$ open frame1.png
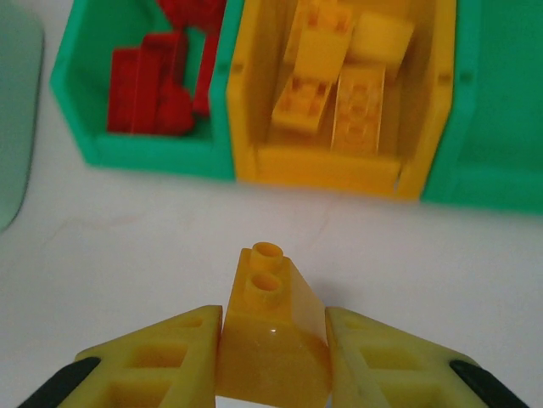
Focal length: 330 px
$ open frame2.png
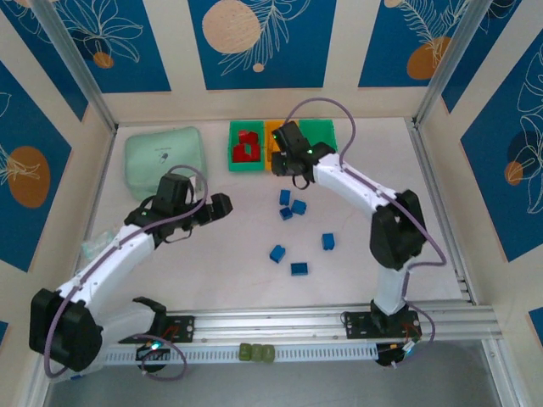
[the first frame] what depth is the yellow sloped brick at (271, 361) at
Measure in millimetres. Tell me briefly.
Looks like 84 mm.
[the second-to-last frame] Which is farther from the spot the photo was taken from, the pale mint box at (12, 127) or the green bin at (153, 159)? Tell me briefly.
The pale mint box is deeper.
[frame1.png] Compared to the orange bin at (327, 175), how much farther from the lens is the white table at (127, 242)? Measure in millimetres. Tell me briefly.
The gap is 54 mm.
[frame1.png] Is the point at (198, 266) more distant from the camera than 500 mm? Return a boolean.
false
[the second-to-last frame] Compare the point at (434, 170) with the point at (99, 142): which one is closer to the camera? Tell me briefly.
Pretty sure it's the point at (434, 170).
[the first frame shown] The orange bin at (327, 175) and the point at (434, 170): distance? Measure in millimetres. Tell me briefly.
Best guess: 63 mm.
